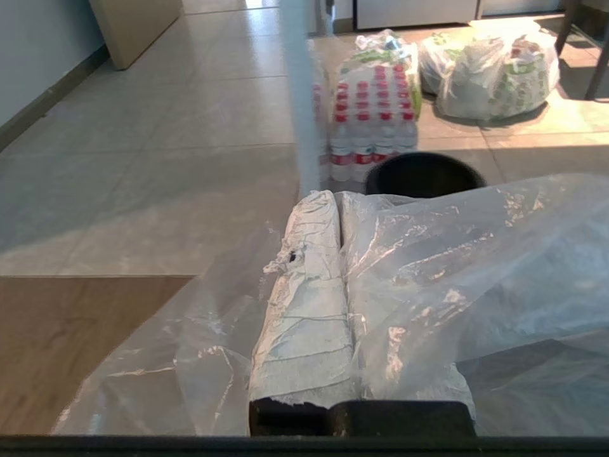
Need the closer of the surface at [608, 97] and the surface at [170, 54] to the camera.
surface at [608, 97]
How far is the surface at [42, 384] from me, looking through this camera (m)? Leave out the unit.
0.83
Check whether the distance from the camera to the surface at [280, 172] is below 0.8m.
Nope
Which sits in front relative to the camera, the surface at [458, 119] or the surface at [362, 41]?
surface at [458, 119]
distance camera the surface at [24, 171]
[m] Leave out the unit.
1.47
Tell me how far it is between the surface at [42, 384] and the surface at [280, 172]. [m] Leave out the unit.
0.84
